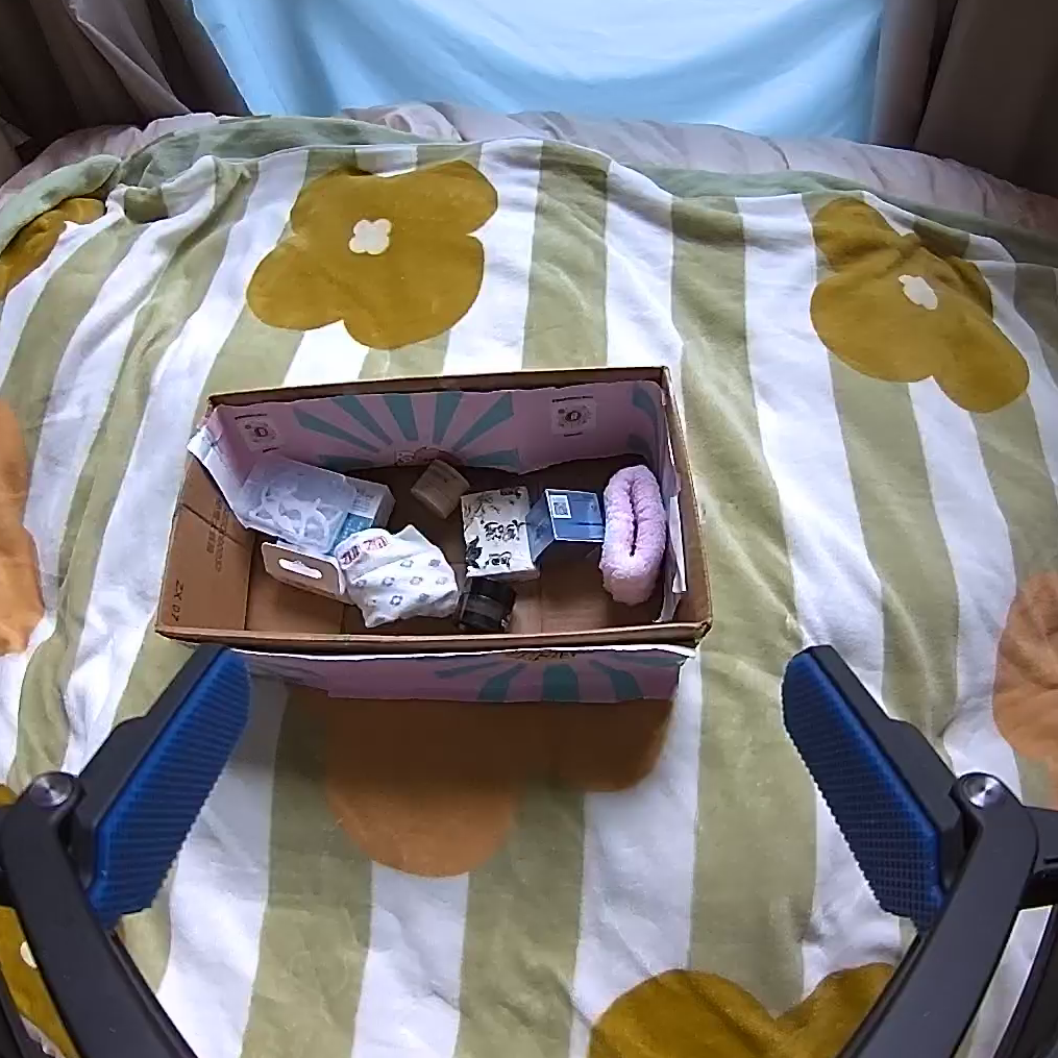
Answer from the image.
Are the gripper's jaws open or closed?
The gripper is open, with its two fingers spread wide apart.

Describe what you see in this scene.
An open cardboard box with a pink and teal printed lining sits on a striped green and white blanket with large flowers on it. Inside the box are several small things, including a fluffy pink band, a white patterned cloth item, a small dark jar and some little packages. Two gripper fingers with blue pads reach in from the lower corners, and a light blue sheet or curtain hangs at the back.

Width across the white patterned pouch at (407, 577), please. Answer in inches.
My estimate is 2.9 inches.

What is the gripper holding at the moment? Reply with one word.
Nothing

